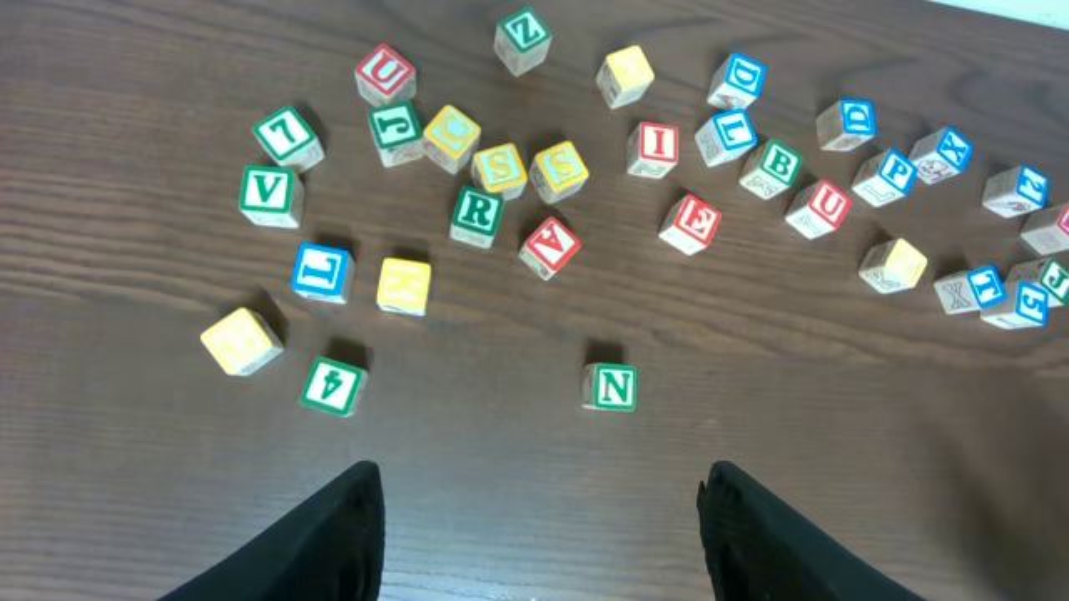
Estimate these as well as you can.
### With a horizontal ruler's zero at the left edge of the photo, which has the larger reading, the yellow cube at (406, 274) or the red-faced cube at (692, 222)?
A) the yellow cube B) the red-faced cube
B

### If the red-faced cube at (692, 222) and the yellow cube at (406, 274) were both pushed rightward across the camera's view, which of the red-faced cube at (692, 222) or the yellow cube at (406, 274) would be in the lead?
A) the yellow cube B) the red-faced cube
B

